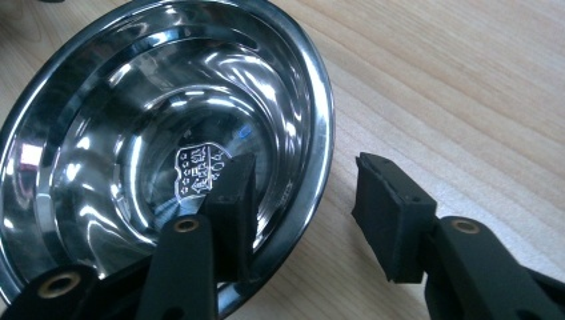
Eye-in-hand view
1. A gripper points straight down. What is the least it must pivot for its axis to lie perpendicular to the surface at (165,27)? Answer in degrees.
56
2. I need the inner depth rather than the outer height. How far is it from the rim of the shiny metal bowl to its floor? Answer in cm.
4.2
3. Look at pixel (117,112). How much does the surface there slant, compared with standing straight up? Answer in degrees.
42
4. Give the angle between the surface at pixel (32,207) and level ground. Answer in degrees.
50
